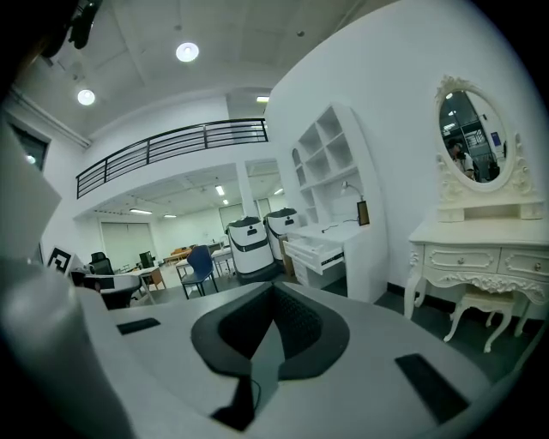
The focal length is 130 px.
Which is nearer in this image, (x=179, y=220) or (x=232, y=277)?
(x=232, y=277)

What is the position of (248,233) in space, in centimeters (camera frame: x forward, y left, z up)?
(192.2, 38.4, -20.7)

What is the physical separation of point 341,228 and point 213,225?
22.540ft

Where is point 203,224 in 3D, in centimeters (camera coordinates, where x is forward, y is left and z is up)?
(658.8, 383.8, -23.4)

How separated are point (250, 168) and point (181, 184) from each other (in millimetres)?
1945

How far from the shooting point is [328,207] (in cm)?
157.5

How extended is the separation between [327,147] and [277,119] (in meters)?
1.845

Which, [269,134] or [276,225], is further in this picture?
[269,134]

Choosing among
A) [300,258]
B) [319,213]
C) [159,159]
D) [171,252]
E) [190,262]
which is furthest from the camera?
[171,252]

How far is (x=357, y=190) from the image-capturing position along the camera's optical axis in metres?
1.058

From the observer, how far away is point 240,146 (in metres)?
2.637

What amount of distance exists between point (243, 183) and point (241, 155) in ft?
2.077

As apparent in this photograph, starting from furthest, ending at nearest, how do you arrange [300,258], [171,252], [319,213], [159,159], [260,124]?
[171,252] > [260,124] > [159,159] > [319,213] > [300,258]

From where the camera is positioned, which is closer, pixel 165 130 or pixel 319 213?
pixel 319 213

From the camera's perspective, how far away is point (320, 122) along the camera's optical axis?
1.098m

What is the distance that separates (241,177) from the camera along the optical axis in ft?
8.788

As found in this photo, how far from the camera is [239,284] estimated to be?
2.008 metres

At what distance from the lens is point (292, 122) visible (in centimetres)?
185.7

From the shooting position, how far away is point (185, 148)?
2.454 meters

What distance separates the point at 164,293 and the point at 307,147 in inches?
153.00

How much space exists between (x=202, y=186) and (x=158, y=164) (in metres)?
1.556

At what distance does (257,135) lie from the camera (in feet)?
9.678

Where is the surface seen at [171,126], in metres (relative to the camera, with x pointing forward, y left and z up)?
(2.393, 2.673, 2.440)
